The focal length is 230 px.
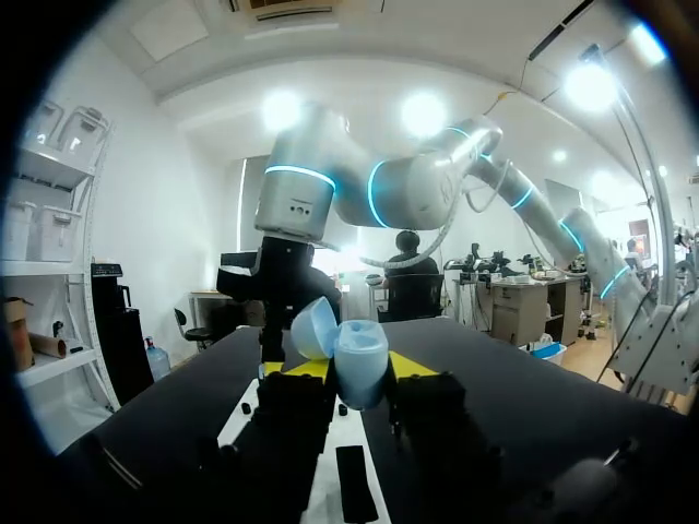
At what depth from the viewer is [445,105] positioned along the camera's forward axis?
1.737m

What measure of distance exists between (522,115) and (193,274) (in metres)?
3.934

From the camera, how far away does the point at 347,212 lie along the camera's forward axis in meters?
0.306

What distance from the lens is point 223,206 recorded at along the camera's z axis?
8.423 ft

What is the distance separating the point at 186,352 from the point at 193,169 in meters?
1.939

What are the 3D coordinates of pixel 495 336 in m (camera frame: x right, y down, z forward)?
(1.149, 0.591, 1.644)

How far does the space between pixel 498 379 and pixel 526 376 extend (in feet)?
0.167

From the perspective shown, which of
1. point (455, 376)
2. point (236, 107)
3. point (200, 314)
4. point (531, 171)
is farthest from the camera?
point (531, 171)

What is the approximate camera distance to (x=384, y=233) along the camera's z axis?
278.9 cm

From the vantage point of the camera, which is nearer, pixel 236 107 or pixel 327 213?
pixel 327 213

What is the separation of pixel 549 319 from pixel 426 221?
1.955 meters

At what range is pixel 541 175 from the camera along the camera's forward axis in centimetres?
273.6

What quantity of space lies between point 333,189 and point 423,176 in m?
0.115

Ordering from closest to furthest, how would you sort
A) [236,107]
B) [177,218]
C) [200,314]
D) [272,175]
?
1. [272,175]
2. [236,107]
3. [177,218]
4. [200,314]

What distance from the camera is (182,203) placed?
69.60 inches

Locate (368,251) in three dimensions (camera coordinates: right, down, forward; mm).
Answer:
(106, -186, 2763)

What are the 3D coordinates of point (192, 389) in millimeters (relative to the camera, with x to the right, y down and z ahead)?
(-257, 188, 247)

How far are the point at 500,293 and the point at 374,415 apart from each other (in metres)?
1.781

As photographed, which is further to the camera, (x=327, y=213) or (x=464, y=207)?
(x=464, y=207)

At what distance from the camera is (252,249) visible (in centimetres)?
259.8

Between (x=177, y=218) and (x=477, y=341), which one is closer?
(x=477, y=341)

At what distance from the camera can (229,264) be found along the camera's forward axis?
2301mm

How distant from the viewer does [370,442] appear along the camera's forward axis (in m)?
0.179
